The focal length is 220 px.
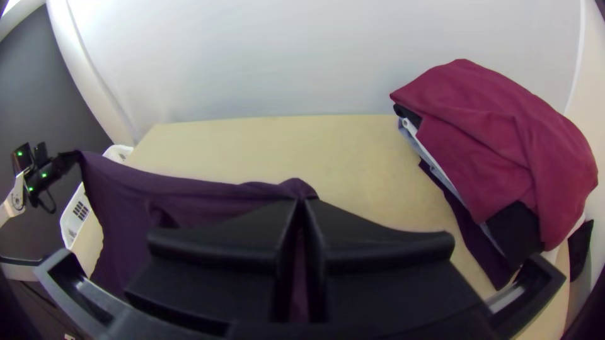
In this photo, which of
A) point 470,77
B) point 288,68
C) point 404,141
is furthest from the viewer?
point 288,68

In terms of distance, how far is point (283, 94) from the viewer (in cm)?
54.3

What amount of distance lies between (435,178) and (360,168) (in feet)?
0.40

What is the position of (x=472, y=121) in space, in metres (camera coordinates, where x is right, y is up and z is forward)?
(0.192, 0.025, 0.188)

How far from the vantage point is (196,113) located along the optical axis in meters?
0.70

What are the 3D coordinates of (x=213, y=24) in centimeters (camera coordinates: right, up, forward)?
(-22.1, 29.8, 44.7)

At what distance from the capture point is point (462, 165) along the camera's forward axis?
0.629ft

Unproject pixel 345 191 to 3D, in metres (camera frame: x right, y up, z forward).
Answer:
(0.065, -0.071, 0.319)

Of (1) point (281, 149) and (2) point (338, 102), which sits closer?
(1) point (281, 149)

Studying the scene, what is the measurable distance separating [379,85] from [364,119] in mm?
95

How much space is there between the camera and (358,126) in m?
0.42

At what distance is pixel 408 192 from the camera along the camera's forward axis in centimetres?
28.4

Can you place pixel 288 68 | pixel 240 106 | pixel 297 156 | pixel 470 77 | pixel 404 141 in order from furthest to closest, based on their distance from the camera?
pixel 240 106 > pixel 288 68 > pixel 297 156 > pixel 404 141 > pixel 470 77

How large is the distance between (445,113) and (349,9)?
0.911 feet

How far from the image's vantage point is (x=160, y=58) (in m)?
0.56

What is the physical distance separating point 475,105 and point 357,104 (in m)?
0.32

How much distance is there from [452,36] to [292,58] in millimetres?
359

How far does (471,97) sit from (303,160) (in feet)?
0.96

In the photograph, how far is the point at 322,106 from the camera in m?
0.54

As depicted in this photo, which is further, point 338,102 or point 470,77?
point 338,102

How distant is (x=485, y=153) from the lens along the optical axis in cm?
17.1

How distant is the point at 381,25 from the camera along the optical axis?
1.182 feet
